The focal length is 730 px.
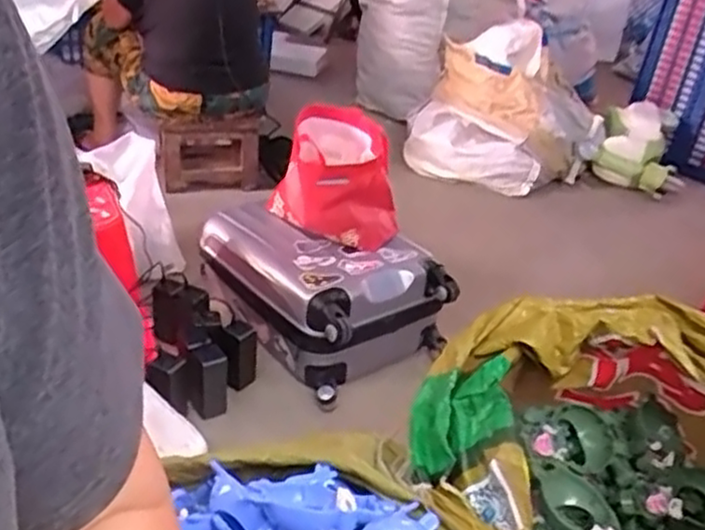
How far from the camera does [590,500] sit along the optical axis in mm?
588

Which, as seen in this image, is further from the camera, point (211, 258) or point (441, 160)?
point (441, 160)

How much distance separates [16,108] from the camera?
208mm

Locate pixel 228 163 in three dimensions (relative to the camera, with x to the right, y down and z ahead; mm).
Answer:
(-400, -327, 2360)

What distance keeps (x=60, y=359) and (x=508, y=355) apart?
42.8cm

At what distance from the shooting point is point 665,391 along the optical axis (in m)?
0.697

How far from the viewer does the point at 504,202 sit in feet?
8.535

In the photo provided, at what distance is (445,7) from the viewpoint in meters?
2.766

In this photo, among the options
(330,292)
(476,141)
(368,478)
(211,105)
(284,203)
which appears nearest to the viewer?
(368,478)

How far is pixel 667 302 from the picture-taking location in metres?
0.612

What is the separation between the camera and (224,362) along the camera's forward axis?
1.328 metres

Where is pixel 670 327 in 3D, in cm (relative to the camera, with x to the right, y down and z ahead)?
(26.3, 5.2, 60.5)

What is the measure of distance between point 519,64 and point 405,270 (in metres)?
1.408

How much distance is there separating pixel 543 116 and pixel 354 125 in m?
1.172

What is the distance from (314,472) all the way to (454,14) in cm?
240.0

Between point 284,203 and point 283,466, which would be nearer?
point 283,466

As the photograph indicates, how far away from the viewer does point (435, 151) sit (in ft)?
8.353

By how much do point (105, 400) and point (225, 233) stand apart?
1312mm

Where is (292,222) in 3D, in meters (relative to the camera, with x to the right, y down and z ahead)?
(-0.127, -0.089, 1.537)

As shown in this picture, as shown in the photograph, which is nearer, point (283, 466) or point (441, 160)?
point (283, 466)

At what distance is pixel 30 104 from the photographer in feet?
0.687

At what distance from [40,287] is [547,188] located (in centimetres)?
258.5

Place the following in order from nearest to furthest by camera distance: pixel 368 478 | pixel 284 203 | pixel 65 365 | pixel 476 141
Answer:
pixel 65 365
pixel 368 478
pixel 284 203
pixel 476 141
